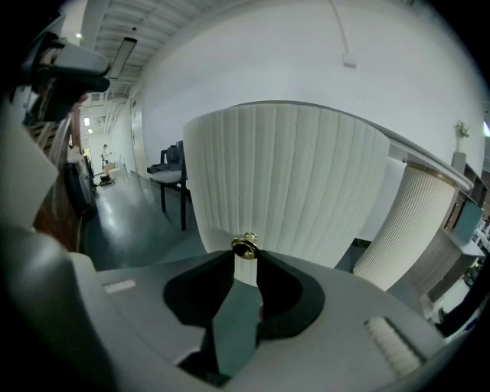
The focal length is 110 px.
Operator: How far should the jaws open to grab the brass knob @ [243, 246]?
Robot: approx. 0.023 m
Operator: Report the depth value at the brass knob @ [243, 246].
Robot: approx. 0.102 m
